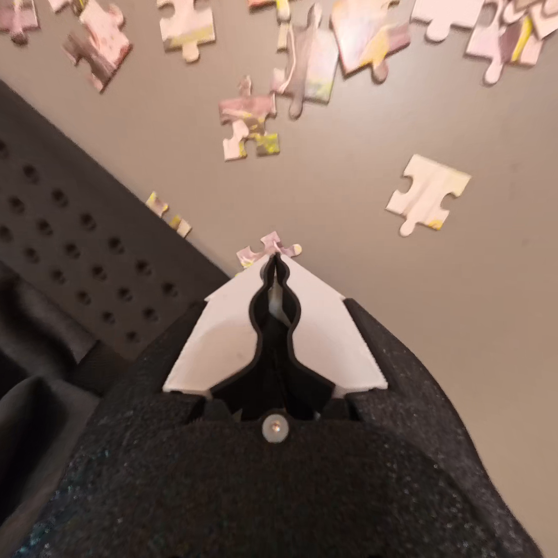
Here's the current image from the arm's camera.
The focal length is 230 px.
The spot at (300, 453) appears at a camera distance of 47 mm.
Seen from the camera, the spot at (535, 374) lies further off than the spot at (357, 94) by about 23 mm.
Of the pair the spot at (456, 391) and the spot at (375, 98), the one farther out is the spot at (456, 391).
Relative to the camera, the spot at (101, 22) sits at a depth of 135 mm.
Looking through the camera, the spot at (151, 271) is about 149 mm away.
